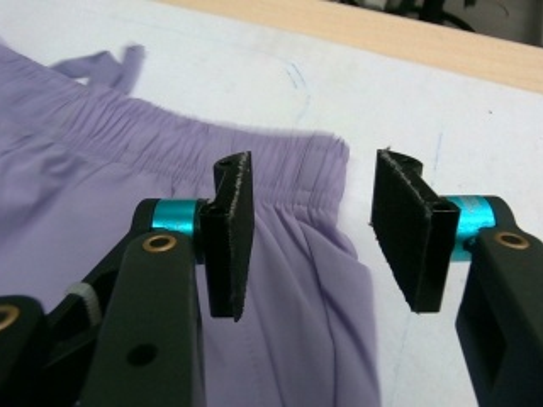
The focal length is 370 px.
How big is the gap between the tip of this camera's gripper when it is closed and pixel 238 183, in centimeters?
3.1

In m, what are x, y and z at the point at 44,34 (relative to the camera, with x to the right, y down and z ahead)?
(-0.141, -0.106, 0.234)

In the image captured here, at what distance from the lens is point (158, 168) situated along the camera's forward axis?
0.178m

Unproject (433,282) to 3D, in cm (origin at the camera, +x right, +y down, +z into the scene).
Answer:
(3.5, 1.7, 7.9)

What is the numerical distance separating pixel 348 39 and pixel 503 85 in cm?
9.4

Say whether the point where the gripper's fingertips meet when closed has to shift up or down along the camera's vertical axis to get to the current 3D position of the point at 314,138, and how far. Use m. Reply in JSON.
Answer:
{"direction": "up", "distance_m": 0.039}

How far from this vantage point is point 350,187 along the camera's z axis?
171mm

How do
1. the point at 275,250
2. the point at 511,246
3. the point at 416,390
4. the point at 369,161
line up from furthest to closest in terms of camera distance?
the point at 369,161 > the point at 275,250 > the point at 416,390 > the point at 511,246

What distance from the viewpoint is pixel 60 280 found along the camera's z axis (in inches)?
5.74

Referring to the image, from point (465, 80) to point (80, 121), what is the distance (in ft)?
0.698

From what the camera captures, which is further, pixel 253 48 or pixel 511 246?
pixel 253 48

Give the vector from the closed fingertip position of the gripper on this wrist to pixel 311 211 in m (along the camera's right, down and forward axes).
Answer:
(0.005, -0.003, 0.052)

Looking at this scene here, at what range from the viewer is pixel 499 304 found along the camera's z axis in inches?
2.40

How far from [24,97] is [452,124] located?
0.231 meters

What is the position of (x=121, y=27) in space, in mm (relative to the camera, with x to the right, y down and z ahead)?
(-95, -112, 236)

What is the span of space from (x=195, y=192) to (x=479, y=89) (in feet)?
0.544

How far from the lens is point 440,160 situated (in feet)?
0.583

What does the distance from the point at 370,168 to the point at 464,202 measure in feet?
0.316

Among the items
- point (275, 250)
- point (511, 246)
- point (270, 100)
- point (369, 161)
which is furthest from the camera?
point (270, 100)

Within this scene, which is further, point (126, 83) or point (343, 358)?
point (126, 83)

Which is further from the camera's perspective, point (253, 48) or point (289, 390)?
point (253, 48)

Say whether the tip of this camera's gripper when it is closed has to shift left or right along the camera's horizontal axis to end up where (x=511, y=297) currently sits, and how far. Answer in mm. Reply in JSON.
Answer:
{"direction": "right", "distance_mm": 26}

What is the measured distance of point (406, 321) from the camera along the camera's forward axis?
0.139 meters

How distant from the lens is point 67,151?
185 millimetres

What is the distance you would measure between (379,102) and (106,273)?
0.552 feet

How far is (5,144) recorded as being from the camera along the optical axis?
18.7cm

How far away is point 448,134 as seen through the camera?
7.30 inches
